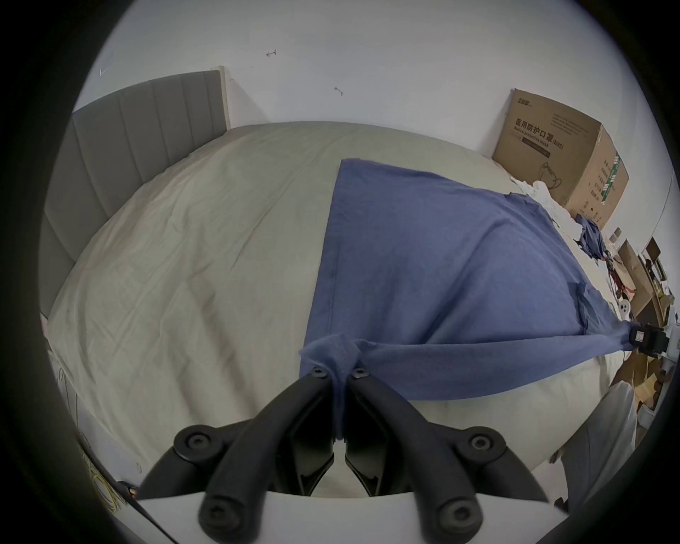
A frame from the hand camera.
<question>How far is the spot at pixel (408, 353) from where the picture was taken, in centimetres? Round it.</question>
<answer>13 cm</answer>
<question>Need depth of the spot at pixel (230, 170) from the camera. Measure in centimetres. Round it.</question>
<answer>37 cm</answer>
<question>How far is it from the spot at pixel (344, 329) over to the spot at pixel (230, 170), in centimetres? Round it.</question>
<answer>43 cm</answer>
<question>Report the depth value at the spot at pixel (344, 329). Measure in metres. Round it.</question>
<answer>0.17 m</answer>
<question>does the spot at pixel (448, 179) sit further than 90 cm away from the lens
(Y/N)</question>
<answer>N</answer>
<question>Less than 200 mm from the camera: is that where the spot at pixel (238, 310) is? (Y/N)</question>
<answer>Y</answer>
